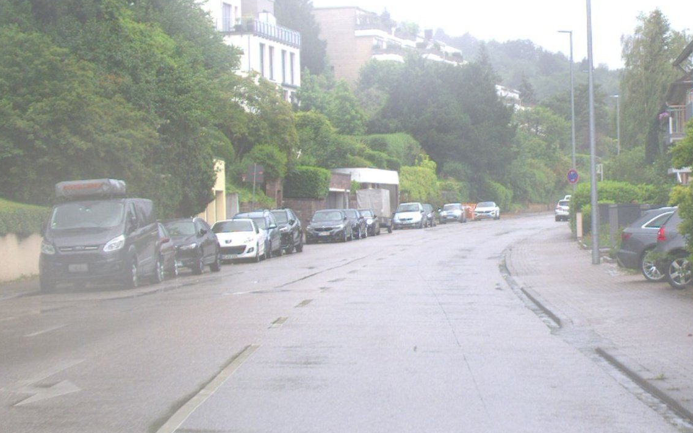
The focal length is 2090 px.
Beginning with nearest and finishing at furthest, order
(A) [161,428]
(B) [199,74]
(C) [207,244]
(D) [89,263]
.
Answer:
(A) [161,428] → (D) [89,263] → (C) [207,244] → (B) [199,74]

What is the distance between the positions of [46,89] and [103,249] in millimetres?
13216

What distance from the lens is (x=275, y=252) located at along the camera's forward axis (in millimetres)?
65723

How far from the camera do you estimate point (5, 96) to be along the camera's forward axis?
5532 cm

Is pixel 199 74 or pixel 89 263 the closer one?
pixel 89 263

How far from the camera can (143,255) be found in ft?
142

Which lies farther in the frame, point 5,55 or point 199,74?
point 199,74

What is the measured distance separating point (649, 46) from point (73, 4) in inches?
1839

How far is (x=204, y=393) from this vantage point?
1686cm

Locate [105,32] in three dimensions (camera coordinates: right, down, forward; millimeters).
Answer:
(-6987, -5293, 60929)

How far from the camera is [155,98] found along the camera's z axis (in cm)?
6039

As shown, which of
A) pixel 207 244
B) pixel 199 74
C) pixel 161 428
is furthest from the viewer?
pixel 199 74

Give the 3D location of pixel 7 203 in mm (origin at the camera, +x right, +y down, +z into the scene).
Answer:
(-7794, -290, 48309)

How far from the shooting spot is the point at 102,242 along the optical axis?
43378 millimetres

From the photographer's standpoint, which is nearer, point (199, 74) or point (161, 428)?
point (161, 428)

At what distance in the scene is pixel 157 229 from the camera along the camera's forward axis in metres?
43.4

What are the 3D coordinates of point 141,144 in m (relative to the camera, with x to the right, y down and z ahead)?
(-5.50, -1.91, 56.50)

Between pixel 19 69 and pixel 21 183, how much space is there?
2.98m

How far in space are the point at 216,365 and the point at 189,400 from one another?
3.38 metres

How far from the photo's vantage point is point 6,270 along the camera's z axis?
4761cm

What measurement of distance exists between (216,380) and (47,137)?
3758 cm

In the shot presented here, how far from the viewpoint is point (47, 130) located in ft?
180

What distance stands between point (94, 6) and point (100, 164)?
12028mm
